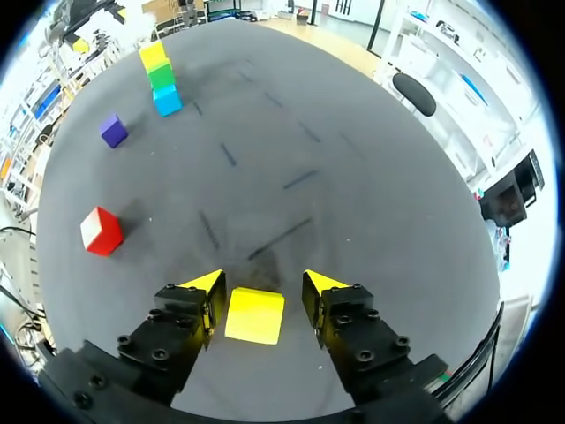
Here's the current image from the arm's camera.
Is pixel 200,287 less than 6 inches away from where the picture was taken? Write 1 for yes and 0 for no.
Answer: 1
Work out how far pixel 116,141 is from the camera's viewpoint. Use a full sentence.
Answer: The distance from the camera to pixel 116,141 comes out to 6.6 inches.
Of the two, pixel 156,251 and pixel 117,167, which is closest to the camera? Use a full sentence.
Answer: Of pixel 117,167 and pixel 156,251, the one nearer the lens is pixel 156,251.
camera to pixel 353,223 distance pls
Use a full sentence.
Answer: From the viewpoint of this photo, pixel 353,223 is 5.6 inches away.
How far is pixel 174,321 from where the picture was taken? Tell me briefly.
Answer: Pixel 174,321 sits 2.4 inches from the camera.
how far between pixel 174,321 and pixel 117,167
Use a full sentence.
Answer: A string stretched from pixel 174,321 to pixel 117,167 would measure 7.7 inches.
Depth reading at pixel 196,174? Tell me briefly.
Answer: Looking through the camera, pixel 196,174 is about 6.2 inches away.
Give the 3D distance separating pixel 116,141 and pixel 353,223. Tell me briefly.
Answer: As the crow flies, pixel 116,141 to pixel 353,223 is 11.3 inches.
